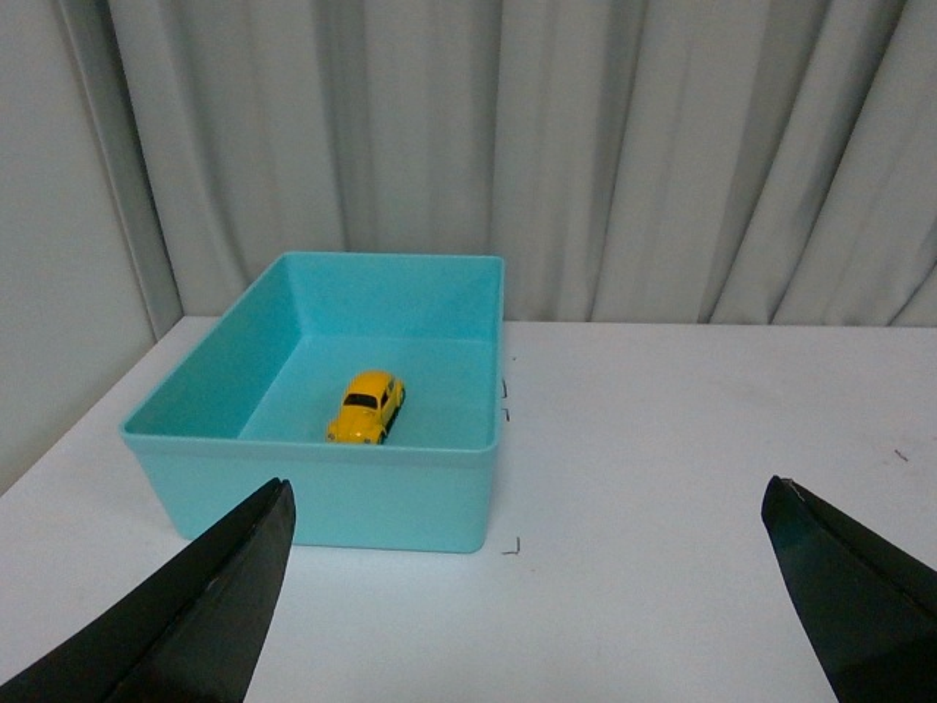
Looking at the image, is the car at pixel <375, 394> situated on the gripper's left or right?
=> left
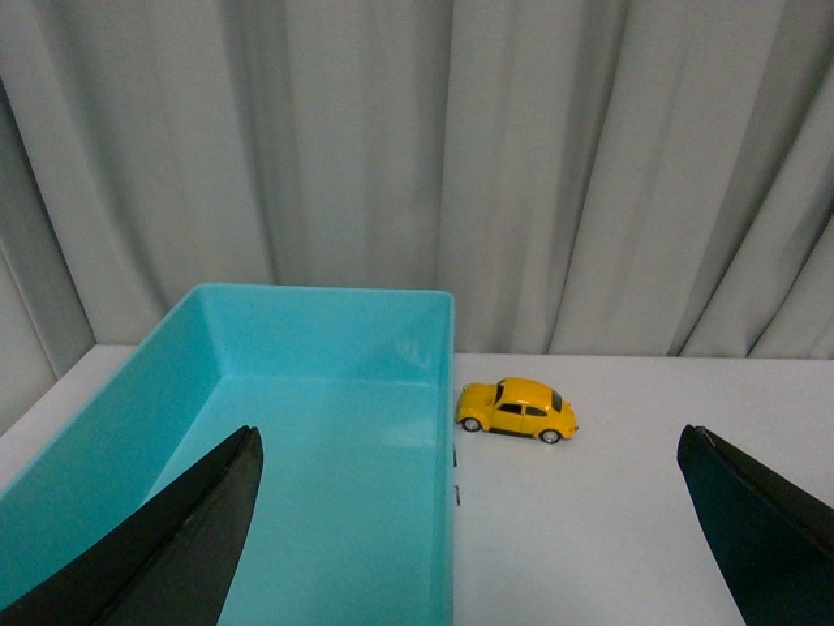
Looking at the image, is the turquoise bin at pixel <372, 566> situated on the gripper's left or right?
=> left
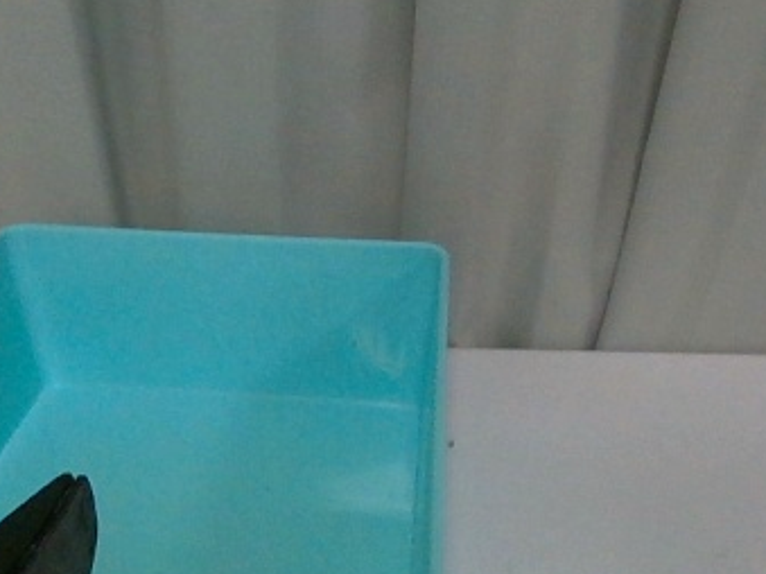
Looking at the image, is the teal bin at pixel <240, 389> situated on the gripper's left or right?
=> left
